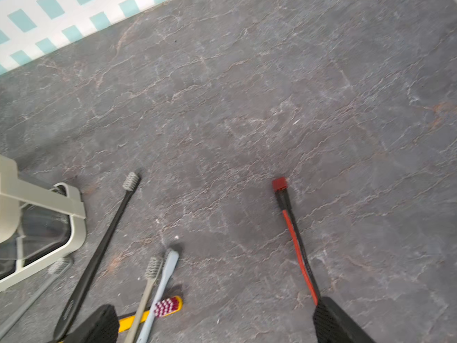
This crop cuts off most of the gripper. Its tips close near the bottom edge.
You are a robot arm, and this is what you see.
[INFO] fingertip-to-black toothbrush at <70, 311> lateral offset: left: 154 millimeters
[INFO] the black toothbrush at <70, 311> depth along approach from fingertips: 106 millimeters
